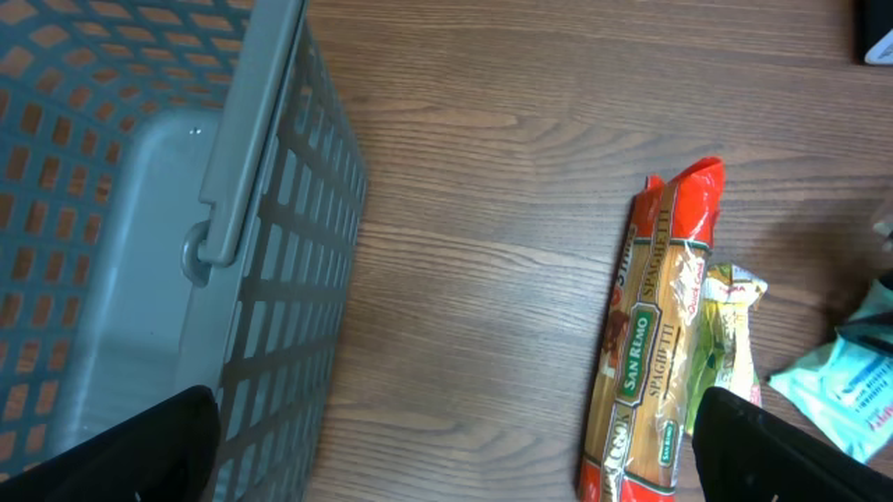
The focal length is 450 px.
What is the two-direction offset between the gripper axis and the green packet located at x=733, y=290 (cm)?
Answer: 21.7 to the right and 10.5 down
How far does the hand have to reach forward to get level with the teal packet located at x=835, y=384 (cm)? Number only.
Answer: 19.9
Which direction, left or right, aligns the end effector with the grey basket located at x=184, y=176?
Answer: left
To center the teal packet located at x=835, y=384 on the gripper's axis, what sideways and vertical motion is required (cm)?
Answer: 30.1 to the right and 17.4 down
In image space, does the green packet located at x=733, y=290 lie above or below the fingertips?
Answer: above
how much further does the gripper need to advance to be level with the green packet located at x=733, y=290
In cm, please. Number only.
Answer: 22.5
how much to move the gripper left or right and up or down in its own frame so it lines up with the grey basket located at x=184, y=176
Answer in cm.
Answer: 26.1 to the left and 5.6 down
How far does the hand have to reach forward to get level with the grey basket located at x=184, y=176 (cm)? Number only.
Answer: 36.0
